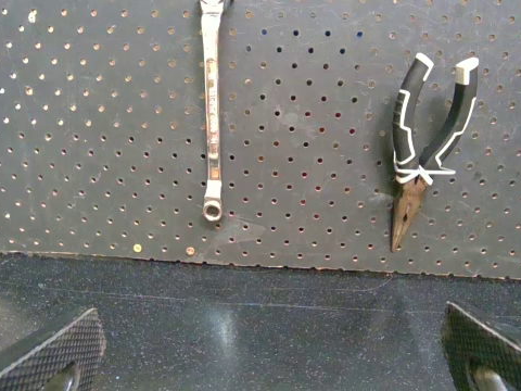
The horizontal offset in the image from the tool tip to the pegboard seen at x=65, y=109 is 19.3 cm to the left.
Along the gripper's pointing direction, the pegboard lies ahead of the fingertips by 23.2 cm.
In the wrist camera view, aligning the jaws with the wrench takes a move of 5.9 cm to the left and 7.7 cm up.
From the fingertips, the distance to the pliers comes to 23.2 cm.
